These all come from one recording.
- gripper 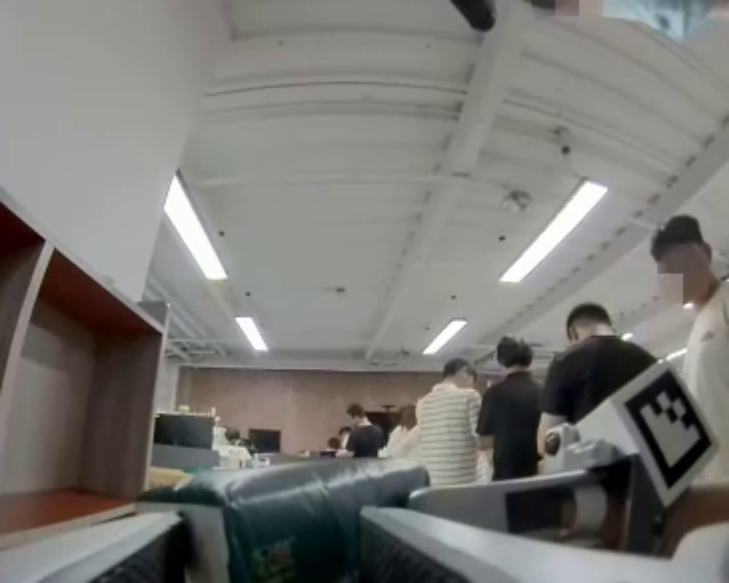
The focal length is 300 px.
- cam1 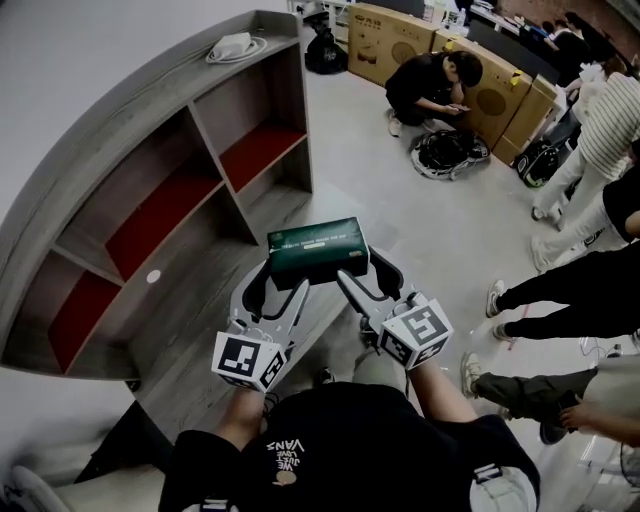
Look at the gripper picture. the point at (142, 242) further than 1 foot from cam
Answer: yes
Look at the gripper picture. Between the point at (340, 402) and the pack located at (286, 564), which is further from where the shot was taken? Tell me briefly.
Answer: The point at (340, 402).
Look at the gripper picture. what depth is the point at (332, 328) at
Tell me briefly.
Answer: Somewhere near 14.7 feet.
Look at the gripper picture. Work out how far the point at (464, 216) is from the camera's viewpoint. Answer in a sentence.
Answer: I'd estimate 8.9 feet.
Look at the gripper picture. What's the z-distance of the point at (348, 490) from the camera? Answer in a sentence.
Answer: I'd say 0.3 feet.
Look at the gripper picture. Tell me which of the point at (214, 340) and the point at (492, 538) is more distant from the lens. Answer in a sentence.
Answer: The point at (214, 340) is further.
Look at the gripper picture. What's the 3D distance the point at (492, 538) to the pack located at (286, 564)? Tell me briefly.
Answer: Around 0.2 feet, point to point.
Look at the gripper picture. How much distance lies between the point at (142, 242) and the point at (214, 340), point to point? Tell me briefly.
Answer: Best guess: 13.3 feet.
